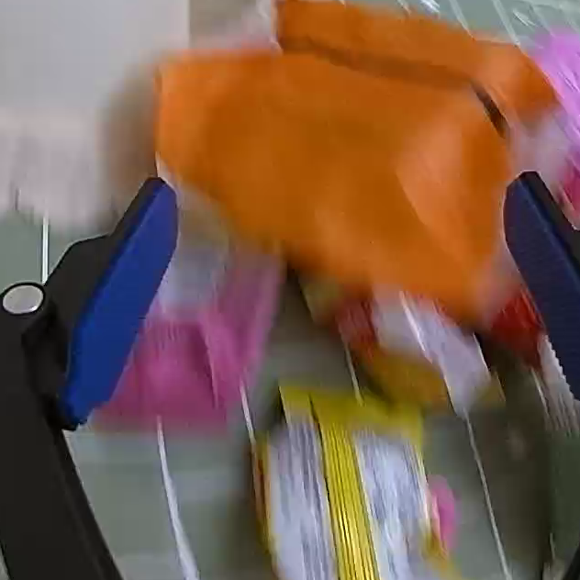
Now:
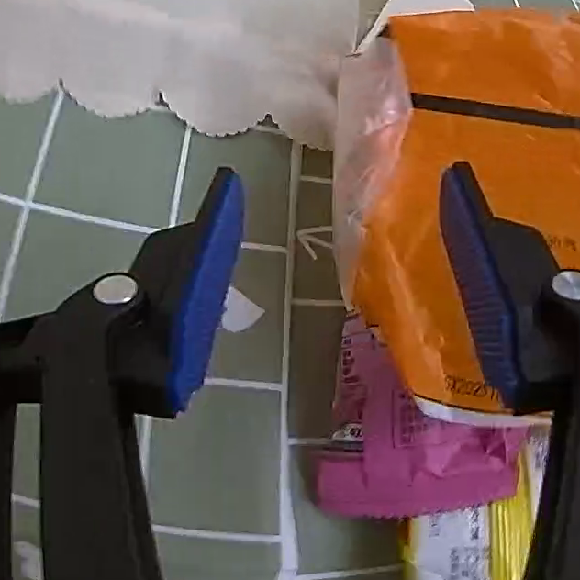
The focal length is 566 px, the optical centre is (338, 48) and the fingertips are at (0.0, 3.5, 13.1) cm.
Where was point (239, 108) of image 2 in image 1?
[88, 195]
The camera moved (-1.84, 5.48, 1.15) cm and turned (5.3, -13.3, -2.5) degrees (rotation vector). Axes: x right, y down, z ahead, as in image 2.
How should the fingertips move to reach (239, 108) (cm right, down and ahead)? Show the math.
In image 1: (88, 195)
Lens distortion: too large to triangulate
Estimated depth: about 20.8 cm
Right of the camera = (x - centre x) * depth / focal length = (239 - 338) * 20.8 / 566 = -3.6 cm
Down from the camera = (y - centre y) * depth / focal length = (108 - 48) * 20.8 / 566 = 2.2 cm
From the fingertips = (right, down, depth) - fingertips = (-3.6, 2.2, 20.8) - (0.0, 3.5, 13.1) = (-3.6, -1.3, 7.7) cm
If I closed now, would that point be between the fingertips? no
